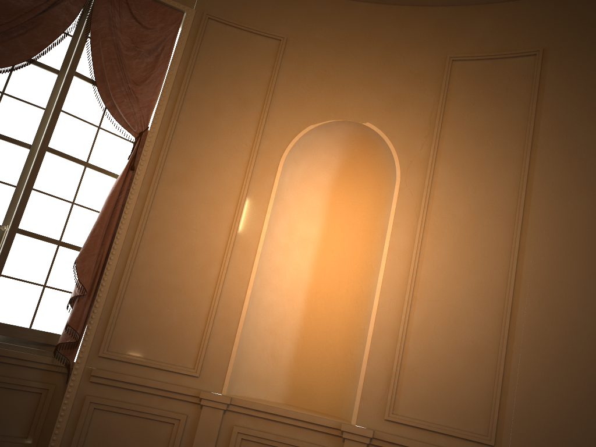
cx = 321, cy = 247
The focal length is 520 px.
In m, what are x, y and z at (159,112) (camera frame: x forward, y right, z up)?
(3.96, -1.25, 1.03)

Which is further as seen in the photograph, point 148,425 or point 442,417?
point 148,425

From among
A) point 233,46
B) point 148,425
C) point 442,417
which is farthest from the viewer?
point 233,46

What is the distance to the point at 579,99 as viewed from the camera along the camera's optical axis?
3.54 m

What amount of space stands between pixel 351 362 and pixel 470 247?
48.4 inches

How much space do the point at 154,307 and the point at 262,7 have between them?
2625mm

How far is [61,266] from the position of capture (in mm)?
3728

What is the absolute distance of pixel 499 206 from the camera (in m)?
3.60

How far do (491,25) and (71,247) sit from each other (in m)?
3.62

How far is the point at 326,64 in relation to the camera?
4.27m

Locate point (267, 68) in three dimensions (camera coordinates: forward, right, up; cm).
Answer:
(424, -45, 147)

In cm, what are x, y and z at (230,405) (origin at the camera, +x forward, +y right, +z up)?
(360, -64, -110)

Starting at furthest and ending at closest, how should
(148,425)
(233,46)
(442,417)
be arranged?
(233,46)
(148,425)
(442,417)

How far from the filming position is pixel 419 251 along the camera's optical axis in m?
3.70

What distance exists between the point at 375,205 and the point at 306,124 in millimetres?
865

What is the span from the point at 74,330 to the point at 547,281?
3.13m

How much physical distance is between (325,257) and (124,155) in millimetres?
1796

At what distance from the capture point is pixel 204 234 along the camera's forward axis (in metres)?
3.88

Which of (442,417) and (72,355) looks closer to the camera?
(442,417)

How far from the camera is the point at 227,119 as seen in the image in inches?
161

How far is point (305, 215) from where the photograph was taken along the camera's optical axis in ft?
14.3

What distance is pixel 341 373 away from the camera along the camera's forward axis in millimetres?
3959

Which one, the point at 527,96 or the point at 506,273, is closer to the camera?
the point at 506,273
